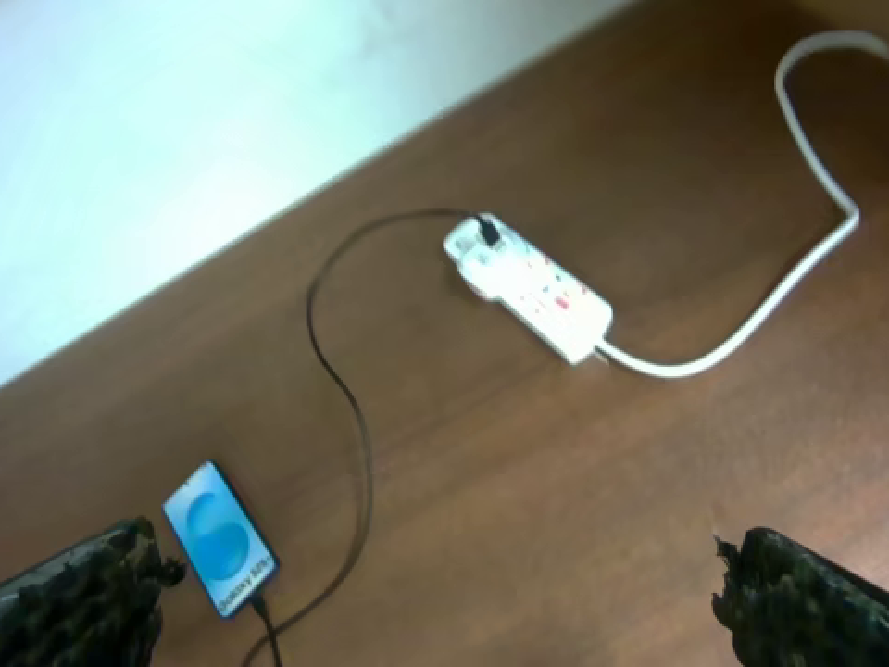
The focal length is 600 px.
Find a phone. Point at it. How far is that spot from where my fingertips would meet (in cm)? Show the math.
Where the fingertips would meet: at (450, 553), depth ≈ 9.5 cm
Phone: at (228, 553), depth ≈ 59.7 cm
Ahead = object depth - fingertip depth = 59.7 - 9.5 = 50.2 cm
Right of the fingertips ≈ -22.3 cm
Down from the fingertips ≈ 18.5 cm
Total distance = √(ahead² + right² + down²) = √(50.2² + (-22.3)² + 18.5²) = 58.0 cm
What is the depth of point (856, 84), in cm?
61.9
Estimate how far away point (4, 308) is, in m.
0.76
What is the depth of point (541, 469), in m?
0.54
